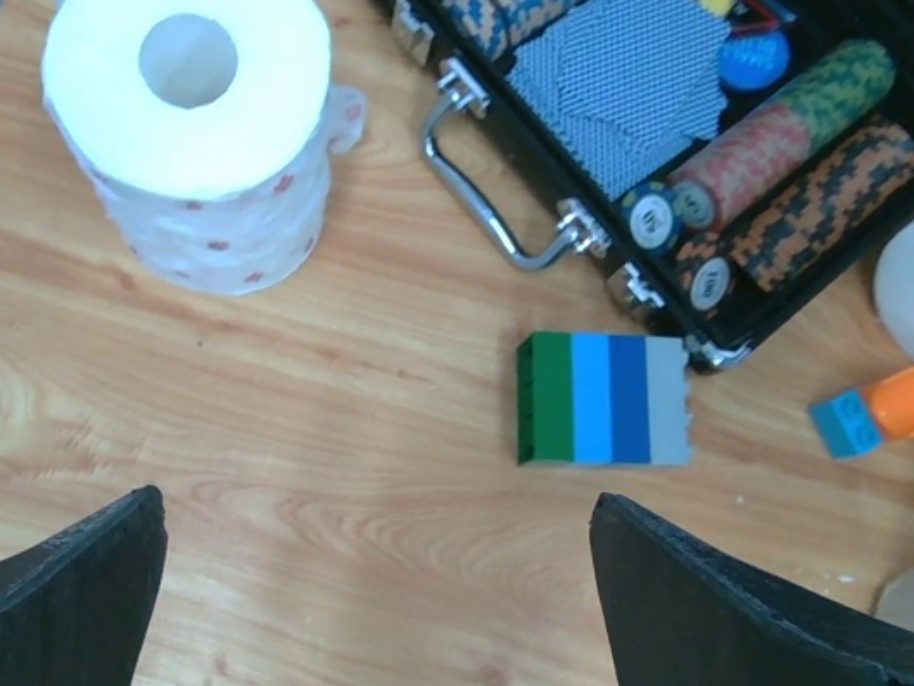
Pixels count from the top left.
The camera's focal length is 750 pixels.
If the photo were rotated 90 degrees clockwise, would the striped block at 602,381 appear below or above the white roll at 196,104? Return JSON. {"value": "below"}
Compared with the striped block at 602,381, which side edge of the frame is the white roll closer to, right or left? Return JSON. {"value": "left"}
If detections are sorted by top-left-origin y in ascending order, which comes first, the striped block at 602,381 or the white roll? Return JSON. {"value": "the white roll"}
